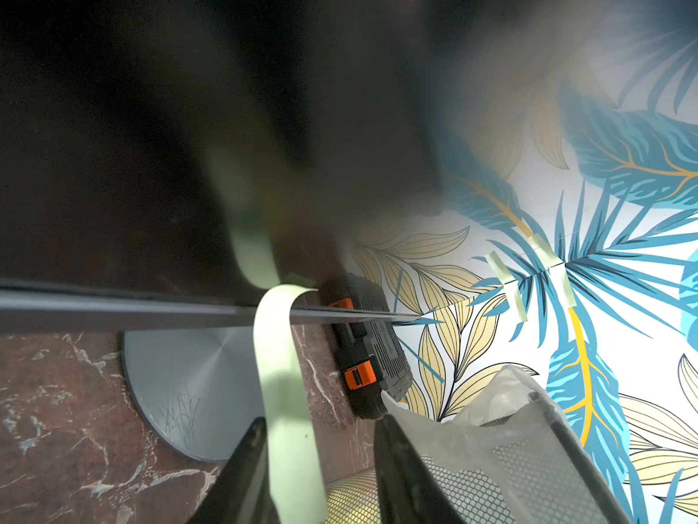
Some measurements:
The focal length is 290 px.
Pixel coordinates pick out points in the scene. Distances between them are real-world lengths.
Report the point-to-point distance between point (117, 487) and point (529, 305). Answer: 31.0 inches.
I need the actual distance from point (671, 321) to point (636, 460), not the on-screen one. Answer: 10.3 inches.
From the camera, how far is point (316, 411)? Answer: 17.4 inches.
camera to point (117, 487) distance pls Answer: 7.3 inches.
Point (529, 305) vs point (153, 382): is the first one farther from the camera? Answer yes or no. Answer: Yes.
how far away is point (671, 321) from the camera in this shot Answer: 25.0 inches.
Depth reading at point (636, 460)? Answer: 24.4 inches.
